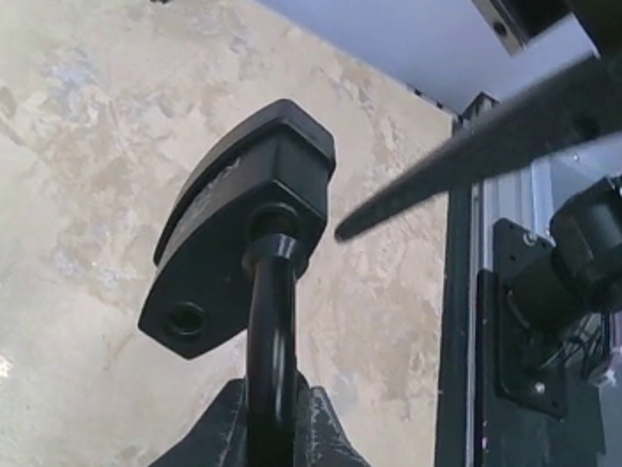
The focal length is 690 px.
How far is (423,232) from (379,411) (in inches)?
7.76

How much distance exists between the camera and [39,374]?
1.268 feet

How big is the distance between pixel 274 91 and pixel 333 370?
27.8cm

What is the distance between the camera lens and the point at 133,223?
0.478 metres

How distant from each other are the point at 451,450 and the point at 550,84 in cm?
37.2

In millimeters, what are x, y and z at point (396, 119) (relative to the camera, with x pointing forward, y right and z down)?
(710, 87, -115)

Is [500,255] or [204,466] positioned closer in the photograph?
[204,466]

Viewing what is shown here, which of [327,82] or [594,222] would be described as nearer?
[594,222]

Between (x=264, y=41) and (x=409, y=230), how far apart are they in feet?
0.764

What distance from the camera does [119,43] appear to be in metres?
0.577

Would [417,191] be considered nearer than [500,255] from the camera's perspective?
Yes

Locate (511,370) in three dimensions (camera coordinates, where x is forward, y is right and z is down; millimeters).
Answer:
(556, 164, 112)

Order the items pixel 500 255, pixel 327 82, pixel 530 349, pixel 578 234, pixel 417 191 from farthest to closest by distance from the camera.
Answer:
pixel 327 82 → pixel 500 255 → pixel 530 349 → pixel 578 234 → pixel 417 191

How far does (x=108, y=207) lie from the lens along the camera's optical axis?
47.6 cm

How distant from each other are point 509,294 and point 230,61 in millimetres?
326

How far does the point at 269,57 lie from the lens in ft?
2.186

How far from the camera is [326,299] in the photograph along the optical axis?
0.521 m

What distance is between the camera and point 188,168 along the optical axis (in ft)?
1.746

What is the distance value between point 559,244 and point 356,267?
163mm

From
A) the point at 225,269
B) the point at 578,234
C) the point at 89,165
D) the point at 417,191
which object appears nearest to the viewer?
the point at 225,269

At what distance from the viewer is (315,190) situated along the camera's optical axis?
159 millimetres

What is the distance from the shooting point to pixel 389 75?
794 mm

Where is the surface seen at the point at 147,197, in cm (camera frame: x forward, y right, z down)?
(49.8, -11.7, -2.6)
